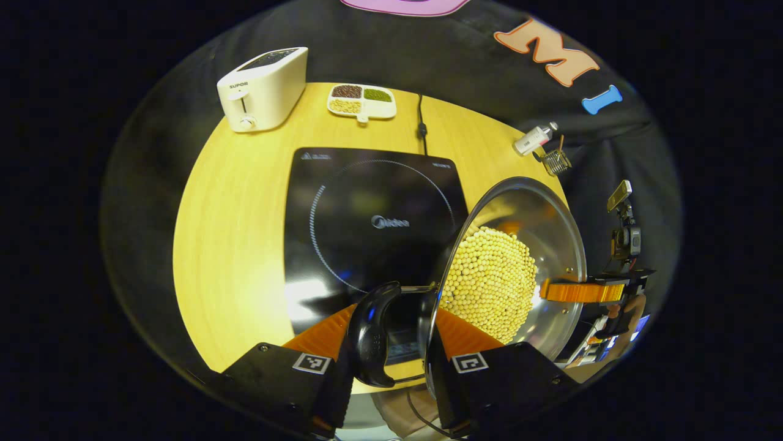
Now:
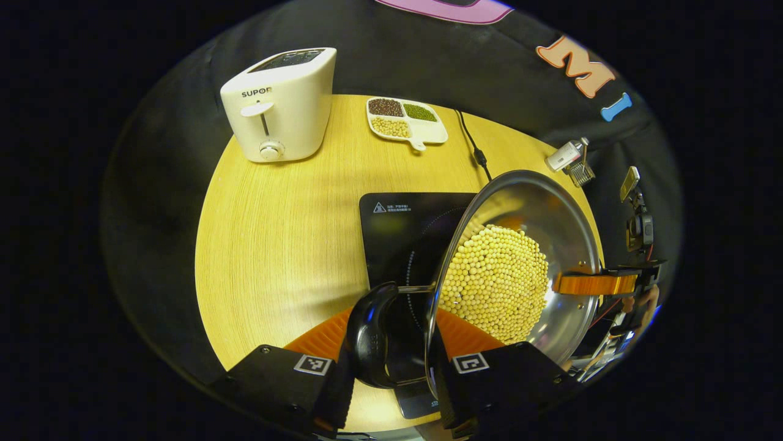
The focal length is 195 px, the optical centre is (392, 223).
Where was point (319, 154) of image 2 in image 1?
[284, 125]
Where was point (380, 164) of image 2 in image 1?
[327, 134]
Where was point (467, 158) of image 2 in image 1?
[412, 132]
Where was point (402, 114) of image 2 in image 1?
[360, 96]
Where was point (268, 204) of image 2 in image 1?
[239, 161]
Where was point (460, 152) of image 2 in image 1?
[407, 127]
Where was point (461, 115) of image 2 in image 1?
[422, 98]
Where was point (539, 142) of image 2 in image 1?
[508, 127]
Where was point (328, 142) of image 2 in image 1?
[292, 117]
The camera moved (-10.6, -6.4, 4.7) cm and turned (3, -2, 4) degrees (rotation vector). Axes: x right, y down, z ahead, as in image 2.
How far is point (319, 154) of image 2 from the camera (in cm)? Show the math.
Same point in image 1: (284, 125)
Lens distortion: too large to triangulate
Depth ≈ 26.9 cm
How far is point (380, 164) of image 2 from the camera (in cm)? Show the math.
Same point in image 1: (327, 134)
Lens distortion: too large to triangulate
Depth ≈ 28.9 cm
